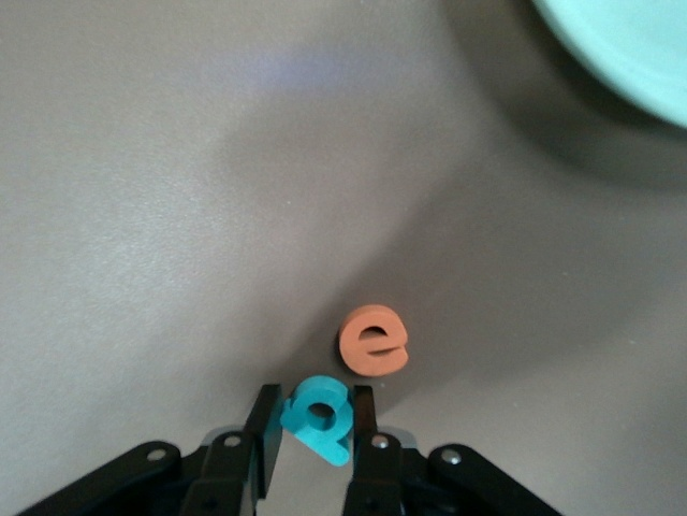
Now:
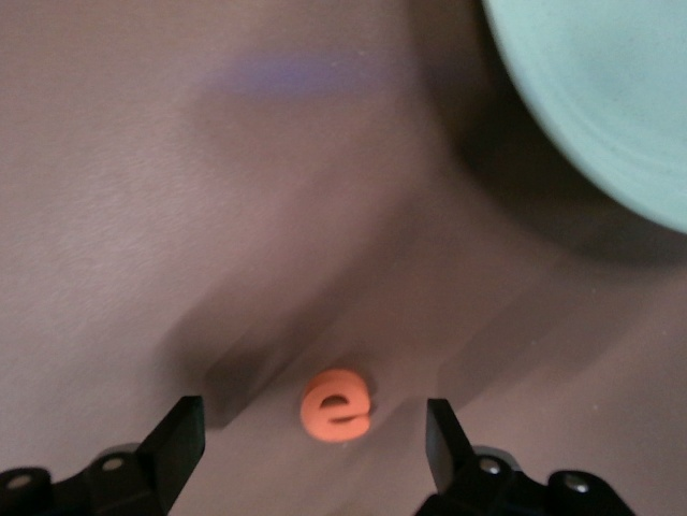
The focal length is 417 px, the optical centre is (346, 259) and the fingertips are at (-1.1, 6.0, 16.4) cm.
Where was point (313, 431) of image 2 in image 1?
[354, 364]
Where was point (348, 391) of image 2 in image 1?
[384, 323]
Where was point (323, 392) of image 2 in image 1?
[360, 325]
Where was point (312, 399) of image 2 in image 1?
[350, 333]
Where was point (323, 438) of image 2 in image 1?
[363, 370]
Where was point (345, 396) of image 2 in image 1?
[381, 327]
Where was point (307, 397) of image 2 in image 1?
[345, 331]
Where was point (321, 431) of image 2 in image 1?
[362, 363]
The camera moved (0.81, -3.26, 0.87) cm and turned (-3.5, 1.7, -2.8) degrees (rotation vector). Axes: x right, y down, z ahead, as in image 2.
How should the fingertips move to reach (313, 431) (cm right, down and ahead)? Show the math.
Match in image 1: (354, 364)
Lens distortion: small
With the camera's turn undone = (354, 364) rotated by (3.5, -1.7, 2.8) degrees = (337, 337)
Disparity in y = 337 - 431 = -94 px
Pixels from centre = 337 - 259 = 78 px
Depth = (focal length * move down - pixels from centre * move ahead) / disparity = (417 * (-3.26) - 78 * 0.87) / (-94) = (-1359.42 - 67.86) / (-94) = -1427.28 / (-94) = 15.2 cm
Right of the camera = (x - centre x) * depth / focal length = (313 - 346) * 15.2 / 417 = -1.2 cm
Down from the camera = (y - centre y) * depth / focal length = (431 - 259) * 15.2 / 417 = 6.3 cm
Offset = (right, down, depth) - fingertips = (-1.2, 6.3, 15.2) - (-1.1, 6.0, 16.4) = (-0.1, 0.3, -1.2) cm
Would the fingertips close on that exact spot? yes
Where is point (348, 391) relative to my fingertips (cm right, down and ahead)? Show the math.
Match in image 1: (384, 323)
Lens distortion: small
With the camera's turn undone = (384, 323) rotated by (3.5, -1.7, 2.8) degrees = (369, 298)
Disparity in y = 298 - 391 = -93 px
Pixels from centre = 298 - 259 = 39 px
Depth = (focal length * move down - pixels from centre * move ahead) / disparity = (417 * (-3.26) - 39 * 0.87) / (-93) = (-1359.42 - 33.93) / (-93) = -1393.35 / (-93) = 15.0 cm
Right of the camera = (x - centre x) * depth / focal length = (348 - 346) * 15.0 / 417 = 0.1 cm
Down from the camera = (y - centre y) * depth / focal length = (391 - 259) * 15.0 / 417 = 4.7 cm
Offset = (right, down, depth) - fingertips = (0.1, 4.7, 15.0) - (-1.1, 6.0, 16.4) = (1.2, -1.3, -1.4) cm
Would the fingertips close on that exact spot? maybe
